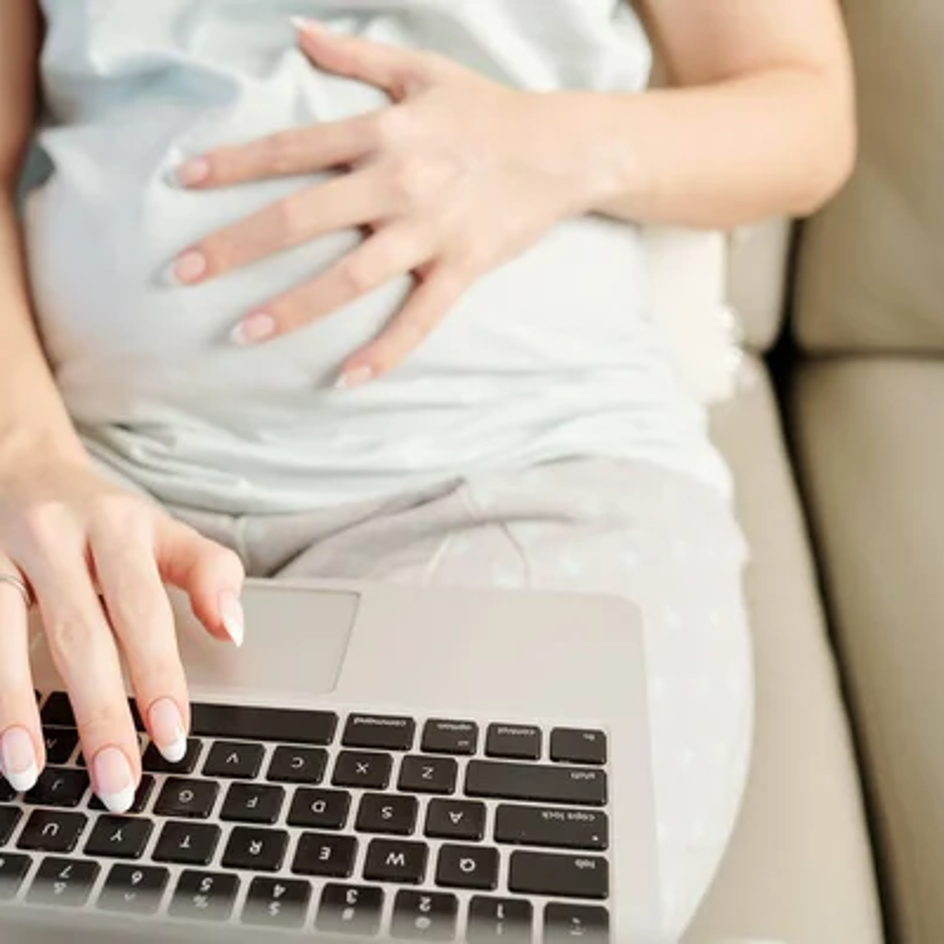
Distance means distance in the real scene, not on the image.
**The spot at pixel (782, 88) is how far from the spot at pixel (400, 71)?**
14.8 centimeters

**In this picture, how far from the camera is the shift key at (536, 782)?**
64.8 centimeters

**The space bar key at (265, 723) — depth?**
66.8 centimeters

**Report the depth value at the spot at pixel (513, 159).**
77.9 centimeters

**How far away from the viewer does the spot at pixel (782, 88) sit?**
83.4 centimeters

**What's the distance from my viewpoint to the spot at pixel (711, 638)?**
74.7 centimeters

